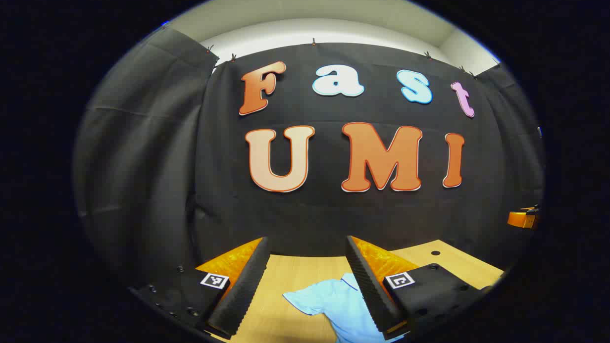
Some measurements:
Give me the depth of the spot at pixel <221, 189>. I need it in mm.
That's 687 mm.

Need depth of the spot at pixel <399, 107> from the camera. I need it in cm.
Maybe 53.6 cm.

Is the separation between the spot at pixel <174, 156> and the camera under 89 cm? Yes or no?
Yes

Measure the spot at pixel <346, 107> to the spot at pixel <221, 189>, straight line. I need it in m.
0.716 m

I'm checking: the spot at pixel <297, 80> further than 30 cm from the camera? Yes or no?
Yes

